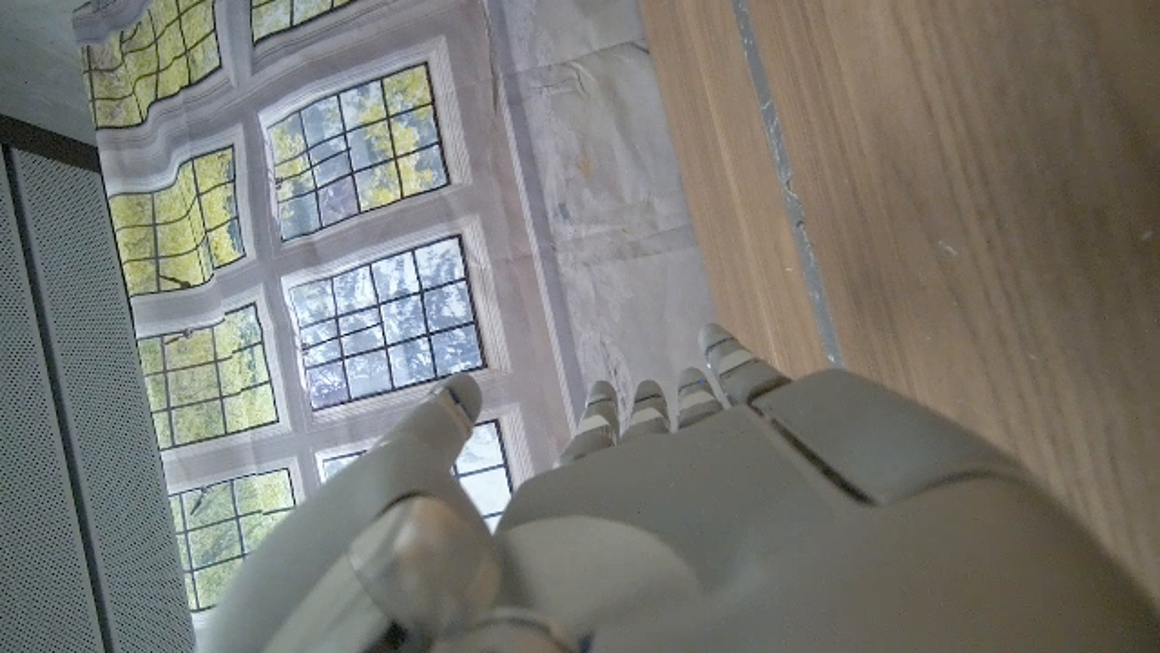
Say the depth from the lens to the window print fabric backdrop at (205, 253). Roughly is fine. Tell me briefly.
Around 65 cm.
